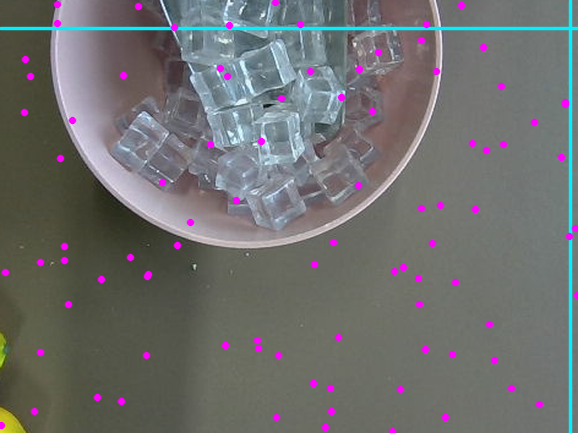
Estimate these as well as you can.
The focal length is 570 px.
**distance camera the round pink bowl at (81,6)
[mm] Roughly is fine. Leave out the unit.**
293

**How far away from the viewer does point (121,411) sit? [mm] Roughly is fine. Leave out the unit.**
399

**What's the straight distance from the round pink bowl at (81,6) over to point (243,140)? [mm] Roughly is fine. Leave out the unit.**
111

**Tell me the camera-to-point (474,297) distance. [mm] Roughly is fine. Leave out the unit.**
391

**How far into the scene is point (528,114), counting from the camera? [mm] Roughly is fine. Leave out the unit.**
379

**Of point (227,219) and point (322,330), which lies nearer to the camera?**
point (227,219)

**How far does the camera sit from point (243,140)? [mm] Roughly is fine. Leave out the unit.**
301

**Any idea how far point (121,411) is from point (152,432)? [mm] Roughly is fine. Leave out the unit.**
26

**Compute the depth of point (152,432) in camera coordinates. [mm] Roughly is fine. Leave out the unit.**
400

